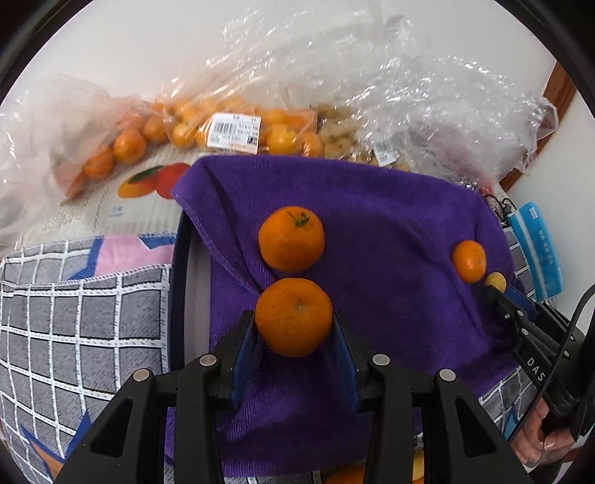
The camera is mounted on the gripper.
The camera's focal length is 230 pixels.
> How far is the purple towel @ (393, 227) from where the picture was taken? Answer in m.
0.19 meters.
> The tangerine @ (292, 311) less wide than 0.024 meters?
No.
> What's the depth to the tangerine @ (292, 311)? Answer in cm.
Depth: 10 centimeters.
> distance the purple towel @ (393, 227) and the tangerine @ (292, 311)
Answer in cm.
I get 14 centimeters.
